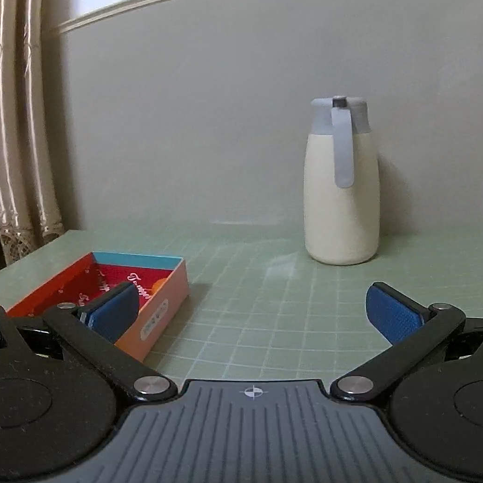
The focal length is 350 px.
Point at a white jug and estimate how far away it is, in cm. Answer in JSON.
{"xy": [340, 168], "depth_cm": 47.0}
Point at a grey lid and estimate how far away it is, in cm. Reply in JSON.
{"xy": [322, 105], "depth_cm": 51.3}
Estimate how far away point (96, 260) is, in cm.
51.1
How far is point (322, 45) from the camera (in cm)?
62.0
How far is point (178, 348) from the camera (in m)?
0.370
